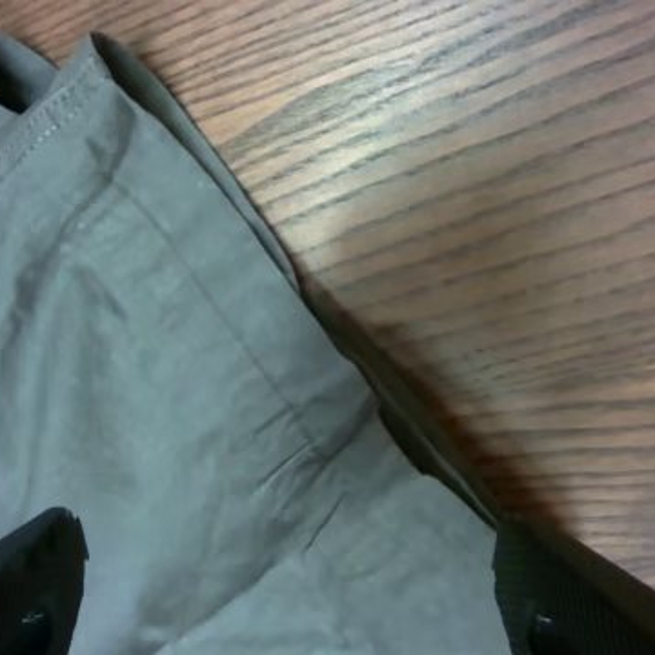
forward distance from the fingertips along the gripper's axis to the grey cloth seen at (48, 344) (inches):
6.0
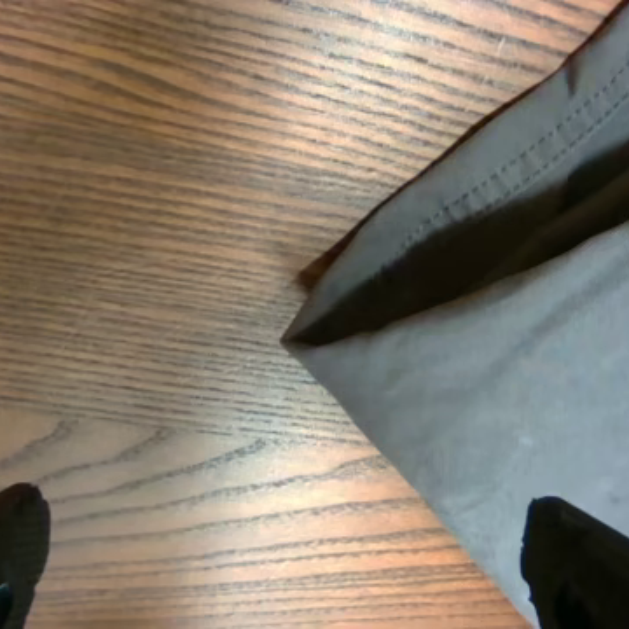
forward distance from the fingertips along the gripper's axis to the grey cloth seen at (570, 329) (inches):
3.8
